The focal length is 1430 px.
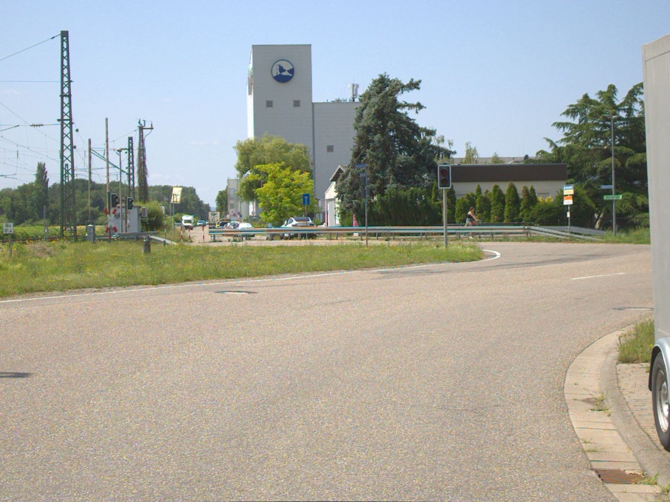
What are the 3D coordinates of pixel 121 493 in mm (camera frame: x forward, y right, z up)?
(7731, -1155, -1298)

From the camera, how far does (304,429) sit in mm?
9988

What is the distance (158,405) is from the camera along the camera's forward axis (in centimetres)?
1112

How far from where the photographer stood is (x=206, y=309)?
20803mm

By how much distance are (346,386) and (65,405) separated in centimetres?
253

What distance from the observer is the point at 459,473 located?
846cm

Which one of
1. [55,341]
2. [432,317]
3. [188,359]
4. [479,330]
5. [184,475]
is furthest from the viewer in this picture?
[432,317]

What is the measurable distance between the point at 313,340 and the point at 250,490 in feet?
27.9

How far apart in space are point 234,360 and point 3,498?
6.62m

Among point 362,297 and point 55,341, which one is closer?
point 55,341

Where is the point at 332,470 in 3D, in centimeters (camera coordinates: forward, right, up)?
(848, -1, -129)

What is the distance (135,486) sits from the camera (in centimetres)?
794

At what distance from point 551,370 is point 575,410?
2.53 meters

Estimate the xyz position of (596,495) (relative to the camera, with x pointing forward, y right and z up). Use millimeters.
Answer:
(7920, 1439, -1334)

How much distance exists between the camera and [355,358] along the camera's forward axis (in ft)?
47.3

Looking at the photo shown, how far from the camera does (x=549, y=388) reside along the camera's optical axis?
1225 centimetres

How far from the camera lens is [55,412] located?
10.7m

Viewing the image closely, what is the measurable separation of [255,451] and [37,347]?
6648 mm

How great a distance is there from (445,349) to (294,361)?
2.04 meters

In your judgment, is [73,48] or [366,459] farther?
[73,48]

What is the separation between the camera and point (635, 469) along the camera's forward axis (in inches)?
345

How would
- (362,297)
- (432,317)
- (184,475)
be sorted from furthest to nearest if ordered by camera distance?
(362,297)
(432,317)
(184,475)

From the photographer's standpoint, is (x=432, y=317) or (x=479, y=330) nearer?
(x=479, y=330)
